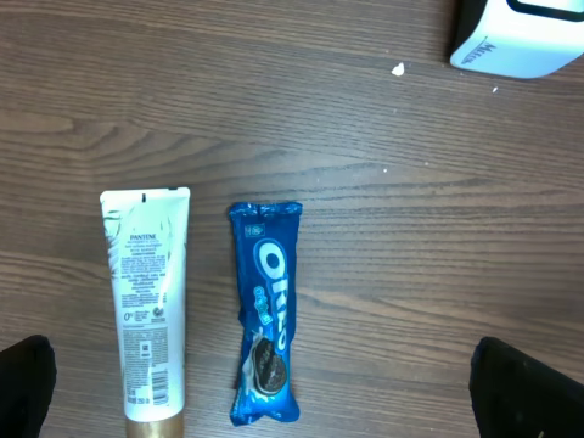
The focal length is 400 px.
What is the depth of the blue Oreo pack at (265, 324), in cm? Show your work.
Physical size: about 17.5 cm
Edges: (265, 205), (266, 414)
Size in pixels = sqrt((266 - 265)^2 + (414 - 205)^2) = 209 px
Distance = focal length * physical size / size in pixels = 400 * 17.5 / 209 = 33.5 cm
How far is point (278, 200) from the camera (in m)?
0.353
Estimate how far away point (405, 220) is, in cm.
35.6
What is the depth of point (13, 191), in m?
0.347
